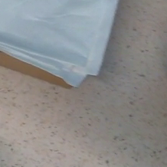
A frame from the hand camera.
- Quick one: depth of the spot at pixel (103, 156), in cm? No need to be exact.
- 37 cm from the camera.
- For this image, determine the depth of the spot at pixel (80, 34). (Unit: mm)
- It's roughly 363 mm from the lens.
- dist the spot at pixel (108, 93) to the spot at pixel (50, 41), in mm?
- 105 mm
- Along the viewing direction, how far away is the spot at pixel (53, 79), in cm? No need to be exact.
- 38 cm, roughly.
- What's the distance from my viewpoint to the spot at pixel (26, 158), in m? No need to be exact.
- It's 0.35 m away.
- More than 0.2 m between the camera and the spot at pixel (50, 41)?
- Yep.
